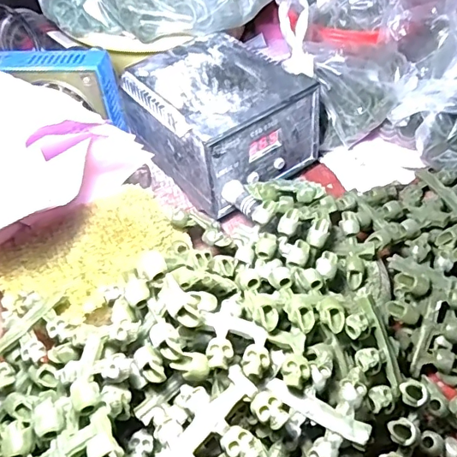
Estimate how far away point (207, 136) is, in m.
0.38
